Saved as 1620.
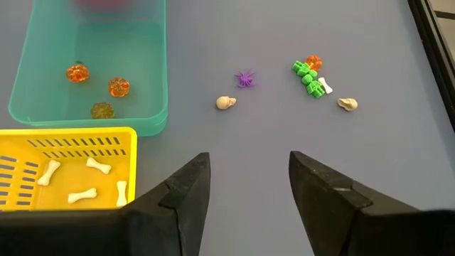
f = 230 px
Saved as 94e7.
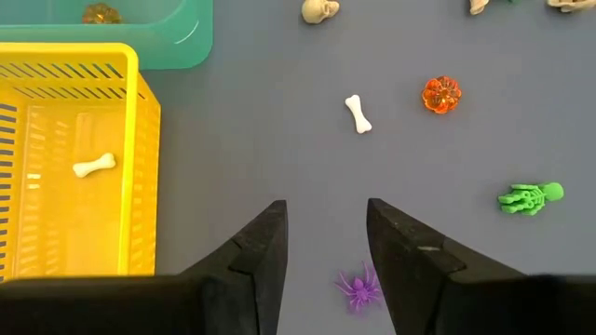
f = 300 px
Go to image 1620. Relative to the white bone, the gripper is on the right.
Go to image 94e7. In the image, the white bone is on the left.
